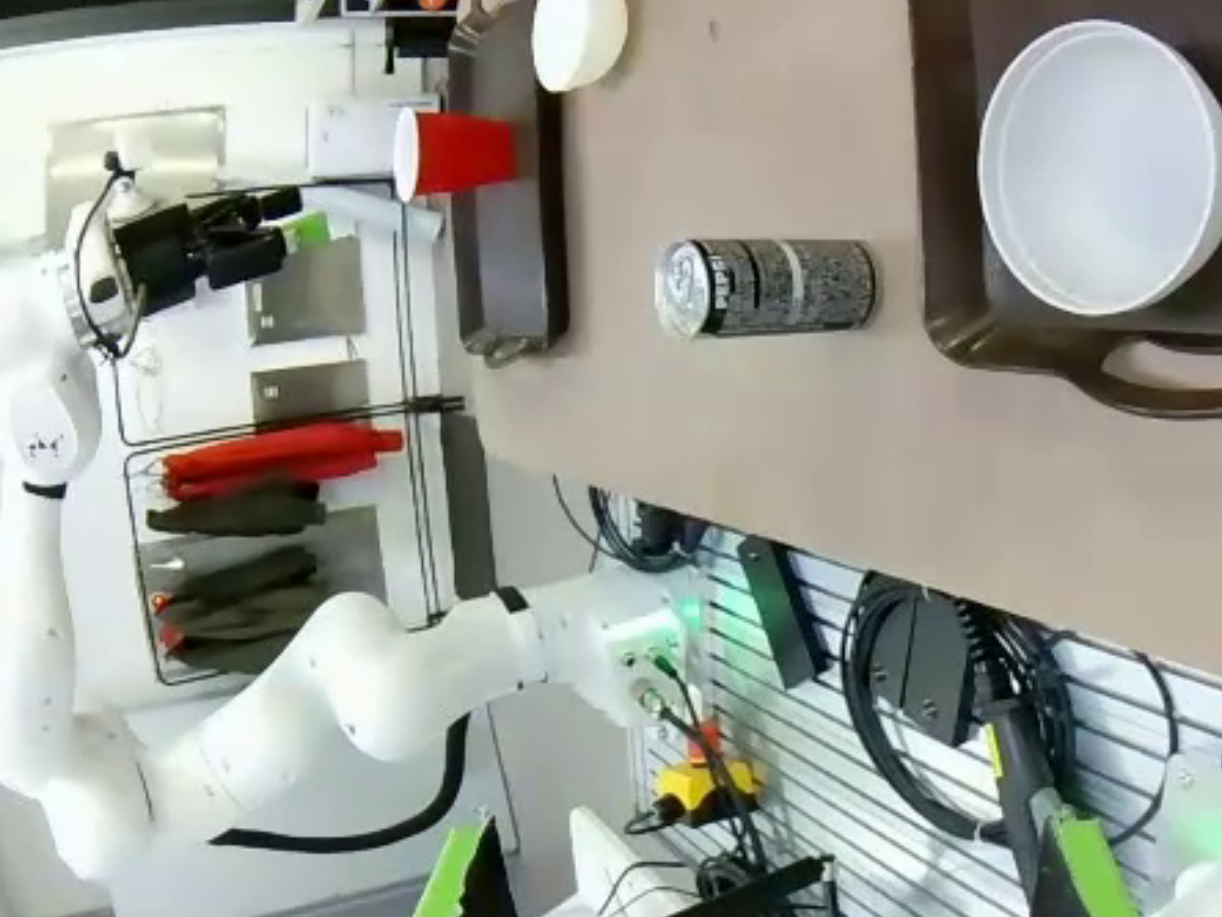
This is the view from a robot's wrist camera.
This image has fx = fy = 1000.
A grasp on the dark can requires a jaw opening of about forty-nine millimetres.
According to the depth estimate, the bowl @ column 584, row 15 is six hundred fifty-nine millimetres from the camera.
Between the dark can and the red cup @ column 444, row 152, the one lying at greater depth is the red cup.
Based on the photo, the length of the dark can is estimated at one hundred twenty millimetres.
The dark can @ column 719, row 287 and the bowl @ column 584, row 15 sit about three hundred forty-nine millimetres from each other.
